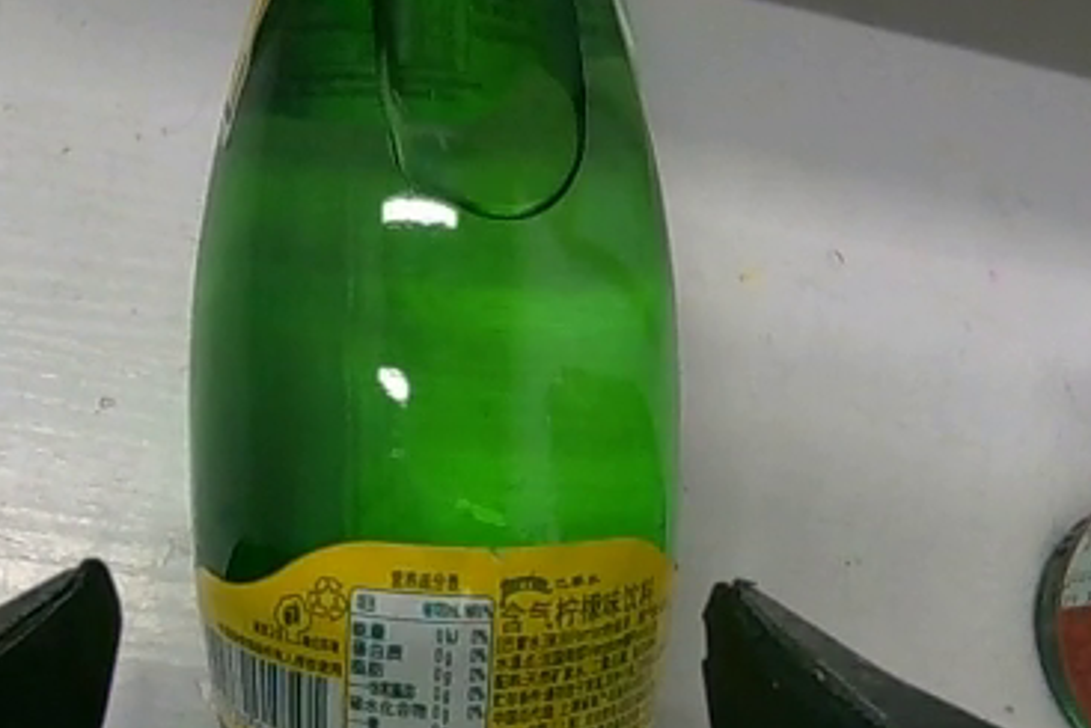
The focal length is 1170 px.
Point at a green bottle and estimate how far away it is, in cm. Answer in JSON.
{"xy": [435, 301], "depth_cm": 13.5}
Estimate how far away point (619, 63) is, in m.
0.155
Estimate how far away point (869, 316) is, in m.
0.238
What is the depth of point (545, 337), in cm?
13.7
